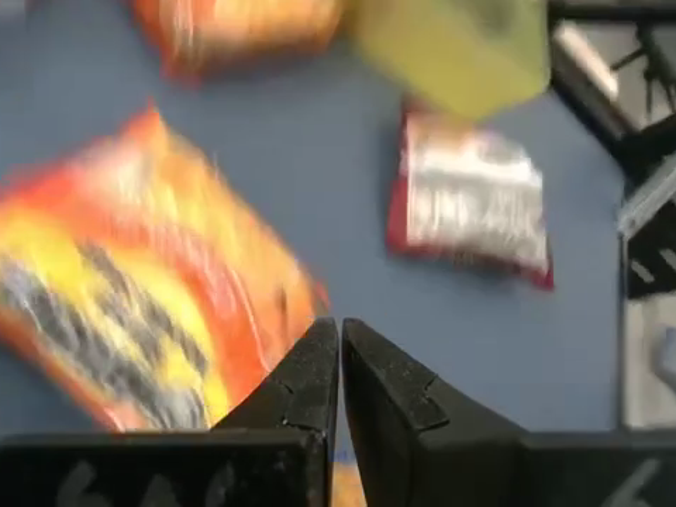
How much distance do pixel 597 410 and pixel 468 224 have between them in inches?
7.83

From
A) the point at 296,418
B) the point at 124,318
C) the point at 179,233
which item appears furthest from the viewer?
the point at 179,233

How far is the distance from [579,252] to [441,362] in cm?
23.3

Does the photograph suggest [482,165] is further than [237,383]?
Yes

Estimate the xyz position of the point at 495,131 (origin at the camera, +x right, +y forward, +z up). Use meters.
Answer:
(0.143, 0.433, 0.112)

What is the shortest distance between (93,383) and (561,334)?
351 mm

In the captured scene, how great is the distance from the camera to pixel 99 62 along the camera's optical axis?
0.22 m

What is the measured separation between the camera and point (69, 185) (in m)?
0.16

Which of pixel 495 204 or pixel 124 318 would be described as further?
pixel 495 204

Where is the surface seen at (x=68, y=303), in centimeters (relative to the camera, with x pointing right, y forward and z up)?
(-9.3, 14.8, -1.7)

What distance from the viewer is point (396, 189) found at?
312 mm

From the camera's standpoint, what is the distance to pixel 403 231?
11.67 inches

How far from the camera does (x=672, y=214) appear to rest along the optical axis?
59.6 centimetres

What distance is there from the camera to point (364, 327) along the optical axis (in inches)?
3.97

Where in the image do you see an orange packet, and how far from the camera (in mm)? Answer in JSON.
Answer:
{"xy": [124, 309], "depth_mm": 157}

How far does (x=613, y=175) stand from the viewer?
1.817 feet

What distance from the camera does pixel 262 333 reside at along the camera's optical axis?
18.7cm

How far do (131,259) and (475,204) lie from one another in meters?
0.22
